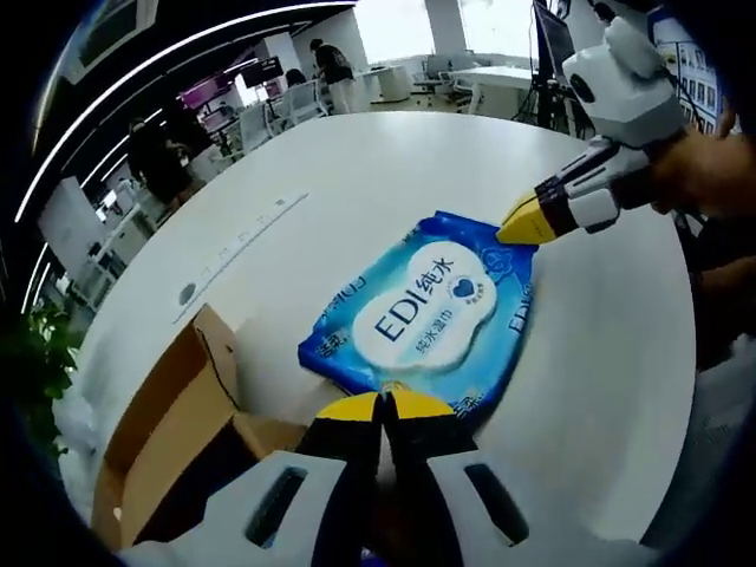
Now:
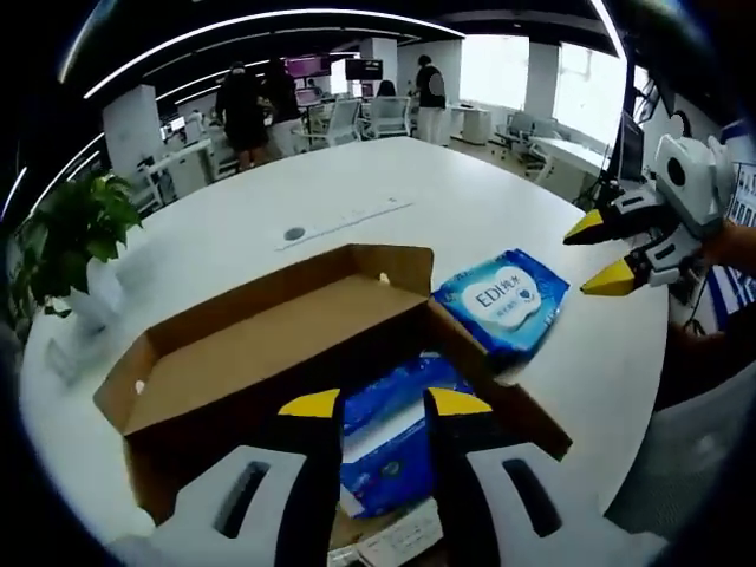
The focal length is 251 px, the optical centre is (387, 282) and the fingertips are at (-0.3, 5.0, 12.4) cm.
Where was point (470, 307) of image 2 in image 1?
[368, 351]
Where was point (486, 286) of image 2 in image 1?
[391, 298]
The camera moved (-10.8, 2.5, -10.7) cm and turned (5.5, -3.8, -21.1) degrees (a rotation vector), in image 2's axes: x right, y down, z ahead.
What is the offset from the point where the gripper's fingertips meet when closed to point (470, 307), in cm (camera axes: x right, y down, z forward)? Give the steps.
Match in image 1: (368, 351)
Lens distortion: small
Corrected for the turn = (368, 351) rotated by (-5.5, 3.8, 21.1) degrees = (355, 368)
Parallax in x = 355 − 470 = -115 px
Pixels from centre = 355 − 387 = -32 px
Depth = (focal length × move right − pixels from centre × move ahead) ÷ parallax = (251 × (-10.8) − (-32) × (-10.7)) ÷ (-115) = (-2710.8 − 342.4) ÷ (-115) = -3053.2 ÷ (-115) = 26.5 cm
Right of the camera ≈ 9.2 cm
Down from the camera ≈ 2.8 cm
From the fingertips = (right, down, depth) − fingertips = (9.2, 2.8, 26.5) − (-0.3, 5.0, 12.4) = (9.5, -2.2, 14.1) cm
If I closed now, would that point be between the fingertips? no
